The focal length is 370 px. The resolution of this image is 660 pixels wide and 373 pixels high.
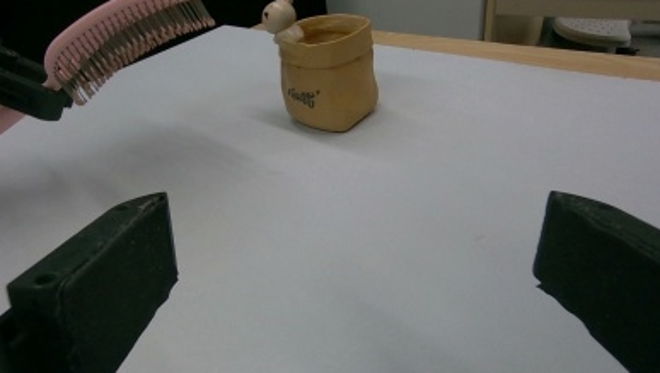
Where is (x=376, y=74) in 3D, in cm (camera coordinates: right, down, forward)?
(4.9, -11.9, 39.2)

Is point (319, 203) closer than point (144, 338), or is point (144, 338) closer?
point (144, 338)

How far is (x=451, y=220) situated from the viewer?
0.22 metres

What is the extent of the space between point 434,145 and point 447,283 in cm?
12.2

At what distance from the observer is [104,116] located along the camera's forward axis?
428 millimetres

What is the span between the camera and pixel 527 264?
186 mm

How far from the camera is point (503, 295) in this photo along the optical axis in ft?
0.58

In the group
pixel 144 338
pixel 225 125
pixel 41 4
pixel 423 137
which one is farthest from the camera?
pixel 41 4

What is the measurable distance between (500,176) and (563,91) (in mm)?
130

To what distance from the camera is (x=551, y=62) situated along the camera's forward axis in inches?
15.44

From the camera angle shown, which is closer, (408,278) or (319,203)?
(408,278)

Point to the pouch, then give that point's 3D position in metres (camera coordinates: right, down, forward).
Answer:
(330,70), at (0.000, -0.087, 0.277)

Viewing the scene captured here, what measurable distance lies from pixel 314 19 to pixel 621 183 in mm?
252

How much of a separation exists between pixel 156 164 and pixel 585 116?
0.35m

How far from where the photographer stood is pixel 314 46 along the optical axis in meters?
0.27

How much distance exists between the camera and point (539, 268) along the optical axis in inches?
3.49

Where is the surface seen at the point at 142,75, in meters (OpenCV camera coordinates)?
(-0.271, -0.160, 0.522)

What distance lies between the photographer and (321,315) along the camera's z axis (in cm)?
18.2

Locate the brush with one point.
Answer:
(125, 34)
